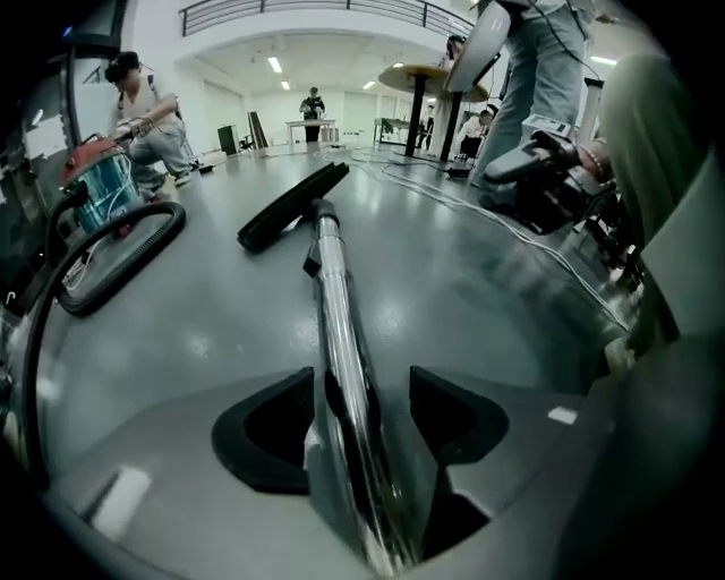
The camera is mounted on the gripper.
Q: More than 40 cm between the camera and the nozzle at <292, 204>?
A: no
Q: Report the point-to-point distance between the spot at pixel <431, 284> and the nozzle at <292, 204>.
A: roughly 26.8 cm
Q: For this image, determine the depth of the spot at pixel <431, 284>.
A: roughly 21.0 cm
Q: which is deeper the spot at pixel <282, 165> or the spot at pixel <300, 194>
A: the spot at pixel <282, 165>
